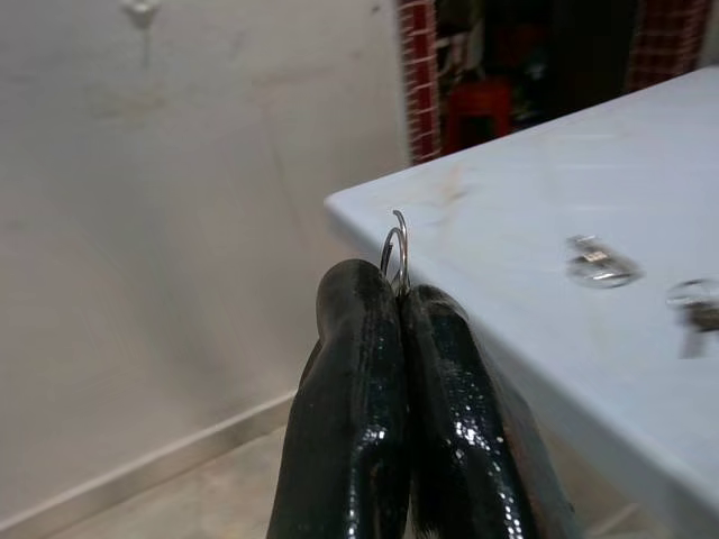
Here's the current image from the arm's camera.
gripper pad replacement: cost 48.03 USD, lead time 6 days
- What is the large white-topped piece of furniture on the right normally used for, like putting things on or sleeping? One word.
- Placing
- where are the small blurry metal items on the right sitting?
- on the white table
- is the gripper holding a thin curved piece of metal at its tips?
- Yes, a thin curved metal piece is between the gripper tips.
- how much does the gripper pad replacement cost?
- The gripper pad replacement costs 48.03 USD.
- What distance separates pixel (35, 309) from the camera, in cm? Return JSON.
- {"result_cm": 85}
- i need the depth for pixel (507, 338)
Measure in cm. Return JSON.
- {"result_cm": 31}
